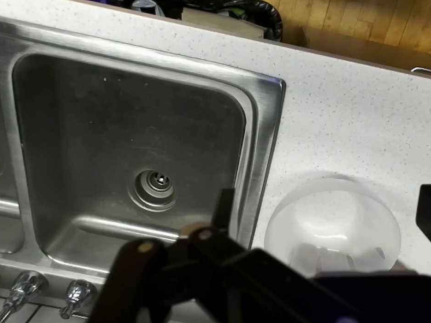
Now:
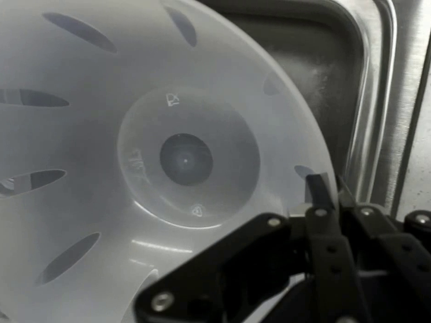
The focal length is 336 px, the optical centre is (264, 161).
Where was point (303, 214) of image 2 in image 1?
[187, 236]
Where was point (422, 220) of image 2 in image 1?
on the gripper
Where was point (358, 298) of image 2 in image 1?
on the gripper
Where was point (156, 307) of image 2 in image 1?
on the gripper
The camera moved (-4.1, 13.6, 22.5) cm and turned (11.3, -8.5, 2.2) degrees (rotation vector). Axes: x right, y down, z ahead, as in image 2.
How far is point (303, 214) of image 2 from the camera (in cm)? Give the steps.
Match in image 1: (187, 236)
Lens distortion: small
With the camera's turn undone = (187, 236) rotated by (-11.3, 8.5, -2.2) degrees = (239, 309)
Shift in y = 309 - 214 = 95 px
Pixels from centre = 309 - 161 = 148 px
Depth = (focal length · move down - pixels from centre · move ahead) / shift = (336 · 13.6 - 148 · 22.5) / 95 = (4569.6 - 3330) / 95 = 1239.6 / 95 = 13.0 cm
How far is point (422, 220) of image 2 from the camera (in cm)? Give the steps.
Match in image 1: it moves with the camera, so can't triangulate
Depth by eye ≈ 11.9 cm
